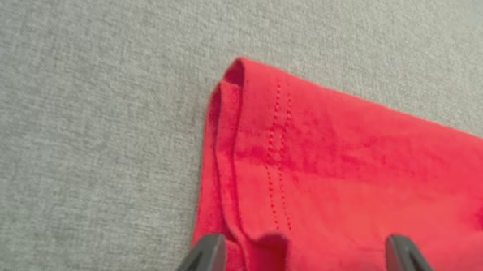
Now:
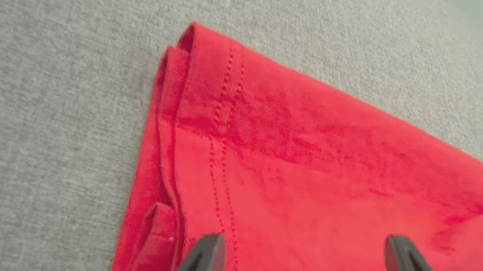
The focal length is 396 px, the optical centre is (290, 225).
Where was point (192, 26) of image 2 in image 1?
[240, 60]
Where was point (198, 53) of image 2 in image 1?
[249, 88]
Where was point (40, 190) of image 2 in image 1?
[111, 234]
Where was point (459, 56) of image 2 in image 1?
out of view
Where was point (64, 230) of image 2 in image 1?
out of view
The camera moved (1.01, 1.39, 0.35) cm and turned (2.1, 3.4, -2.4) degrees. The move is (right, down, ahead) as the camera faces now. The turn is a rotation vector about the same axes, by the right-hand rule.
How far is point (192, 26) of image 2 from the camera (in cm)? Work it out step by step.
Same point in image 1: (240, 60)
Lens distortion: small
With the camera's turn undone = (240, 60) rotated by (-2.1, -3.4, 2.4) degrees = (223, 73)
Shift in y = 73 − 26 = 47 px
Pixels from centre = 73 − 225 = -152 px
Depth = (focal length × move down − pixels from centre × move ahead) ÷ shift = (396 × 1.39 − (-152) × 0.35) ÷ 47 = (550.44 − (-53.2)) ÷ 47 = 603.64 ÷ 47 = 12.8 cm
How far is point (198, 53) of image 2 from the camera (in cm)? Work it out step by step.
Same point in image 1: (249, 88)
Lens distortion: small
With the camera's turn undone = (249, 88) rotated by (-2.1, -3.4, 2.4) degrees = (231, 101)
Shift in y = 101 − 53 = 48 px
Pixels from centre = 101 − 225 = -124 px
Depth = (focal length × move down − pixels from centre × move ahead) ÷ shift = (396 × 1.39 − (-124) × 0.35) ÷ 48 = (550.44 − (-43.4)) ÷ 48 = 593.84 ÷ 48 = 12.4 cm
